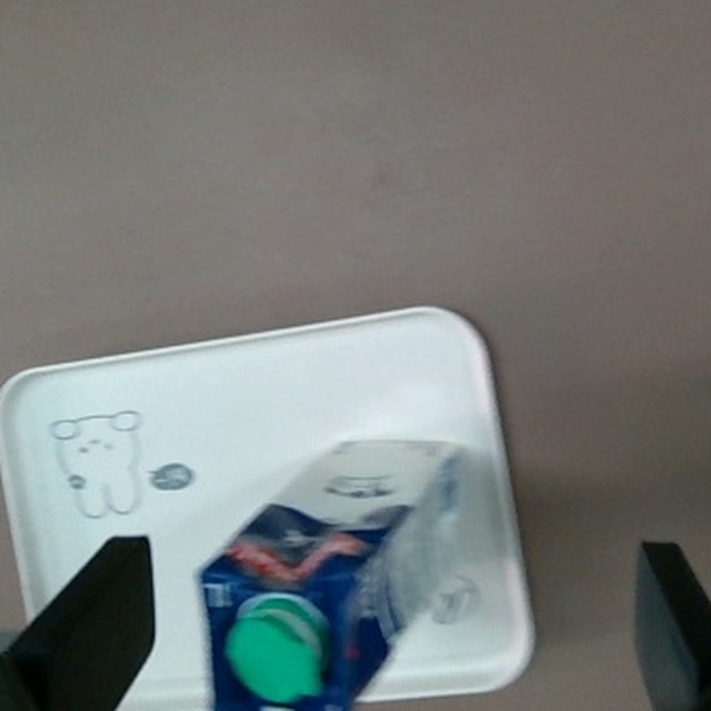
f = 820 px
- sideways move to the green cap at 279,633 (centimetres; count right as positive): -5
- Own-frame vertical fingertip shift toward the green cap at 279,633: down
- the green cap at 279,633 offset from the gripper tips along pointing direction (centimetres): 11
